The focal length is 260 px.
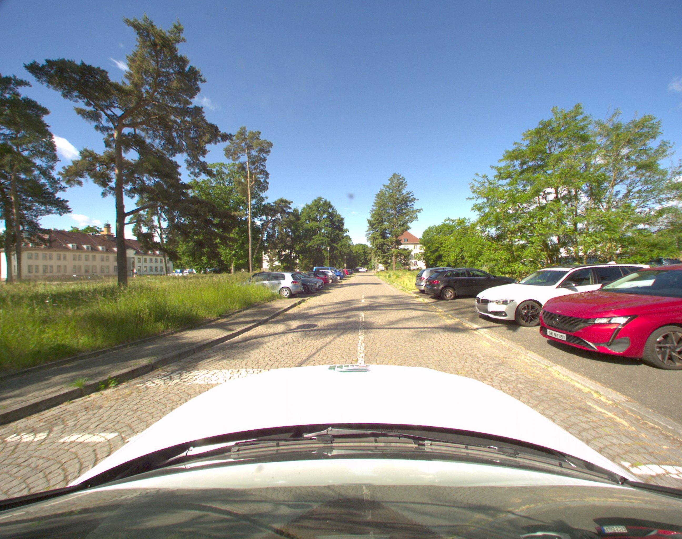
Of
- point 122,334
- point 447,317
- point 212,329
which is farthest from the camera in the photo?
point 447,317

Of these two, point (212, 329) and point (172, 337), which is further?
point (212, 329)

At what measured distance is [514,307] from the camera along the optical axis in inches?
252

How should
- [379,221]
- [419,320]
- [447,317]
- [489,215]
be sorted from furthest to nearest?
1. [379,221]
2. [489,215]
3. [447,317]
4. [419,320]

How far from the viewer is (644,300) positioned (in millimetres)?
3855

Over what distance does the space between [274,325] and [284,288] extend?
6763 millimetres

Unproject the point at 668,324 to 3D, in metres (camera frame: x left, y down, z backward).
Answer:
(-4.59, 0.80, -3.63)

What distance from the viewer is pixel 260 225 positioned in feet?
228

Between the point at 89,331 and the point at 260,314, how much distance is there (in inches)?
171

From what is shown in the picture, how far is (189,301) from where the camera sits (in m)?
7.91

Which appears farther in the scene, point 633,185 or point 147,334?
point 633,185

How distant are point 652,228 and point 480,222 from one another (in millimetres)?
9242

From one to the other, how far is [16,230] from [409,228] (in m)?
73.9

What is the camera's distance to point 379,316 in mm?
8179

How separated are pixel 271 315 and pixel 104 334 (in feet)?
14.0

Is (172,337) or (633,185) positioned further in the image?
(633,185)

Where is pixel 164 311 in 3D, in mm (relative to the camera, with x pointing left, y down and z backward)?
(4734, 1121, -6647)

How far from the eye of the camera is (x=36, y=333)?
15.7 ft

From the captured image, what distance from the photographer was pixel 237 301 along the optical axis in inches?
382

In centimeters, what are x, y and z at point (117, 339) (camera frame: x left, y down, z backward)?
(466, 145, -521)

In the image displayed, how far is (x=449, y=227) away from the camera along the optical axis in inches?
712

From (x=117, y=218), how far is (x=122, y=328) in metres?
13.1

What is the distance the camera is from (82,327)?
5189 mm
